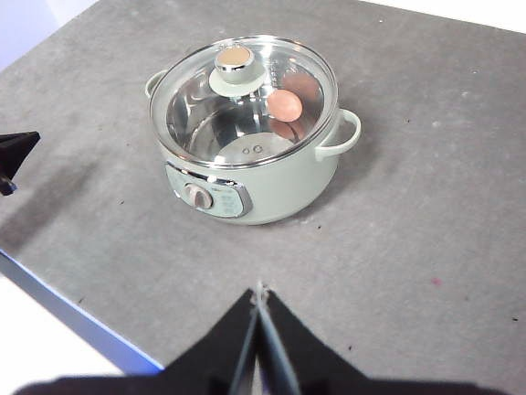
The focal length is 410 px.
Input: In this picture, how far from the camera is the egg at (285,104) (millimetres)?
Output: Approx. 588 mm
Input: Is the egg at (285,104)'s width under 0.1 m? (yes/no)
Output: Yes
